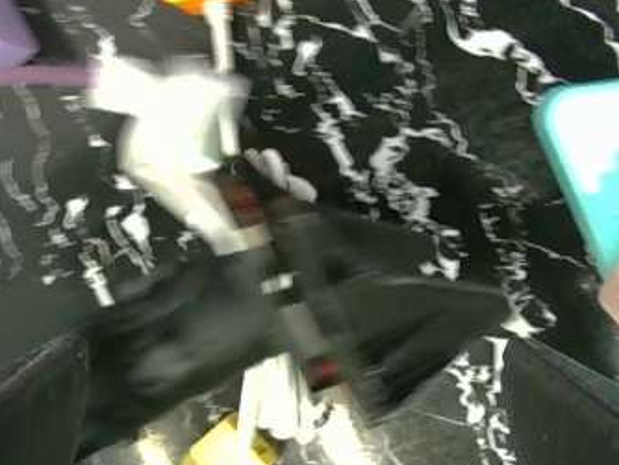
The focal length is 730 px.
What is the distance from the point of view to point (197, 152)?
0.281 m

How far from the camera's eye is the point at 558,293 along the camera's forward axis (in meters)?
0.398

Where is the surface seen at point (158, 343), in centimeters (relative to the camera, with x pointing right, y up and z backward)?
(-6.3, -4.6, -29.8)

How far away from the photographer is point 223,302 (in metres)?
0.298

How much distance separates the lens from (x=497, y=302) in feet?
1.023

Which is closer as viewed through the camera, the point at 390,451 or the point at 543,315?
the point at 543,315

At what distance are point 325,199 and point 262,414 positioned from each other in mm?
133

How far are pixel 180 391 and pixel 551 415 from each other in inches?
8.45

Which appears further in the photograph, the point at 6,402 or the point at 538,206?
the point at 538,206

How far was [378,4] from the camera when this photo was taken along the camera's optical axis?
418 millimetres

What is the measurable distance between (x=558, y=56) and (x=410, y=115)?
0.084 meters

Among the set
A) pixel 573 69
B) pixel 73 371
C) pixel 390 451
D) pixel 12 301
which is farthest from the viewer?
pixel 390 451

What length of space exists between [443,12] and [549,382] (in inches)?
12.78

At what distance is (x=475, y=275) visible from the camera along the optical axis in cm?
41.1

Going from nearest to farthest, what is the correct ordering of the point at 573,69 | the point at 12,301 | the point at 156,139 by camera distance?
the point at 12,301 → the point at 156,139 → the point at 573,69

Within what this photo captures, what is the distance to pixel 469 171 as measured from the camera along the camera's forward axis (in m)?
0.408

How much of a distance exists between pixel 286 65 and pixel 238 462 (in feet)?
0.791

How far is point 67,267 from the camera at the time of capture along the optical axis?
0.497m

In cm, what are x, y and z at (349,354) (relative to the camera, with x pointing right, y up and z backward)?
(1.6, -4.8, -28.4)

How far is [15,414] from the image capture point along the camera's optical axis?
0.364ft

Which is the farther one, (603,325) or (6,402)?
(603,325)

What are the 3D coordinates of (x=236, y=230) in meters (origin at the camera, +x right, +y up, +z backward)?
(-0.029, 0.001, -0.285)

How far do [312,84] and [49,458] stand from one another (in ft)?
1.106
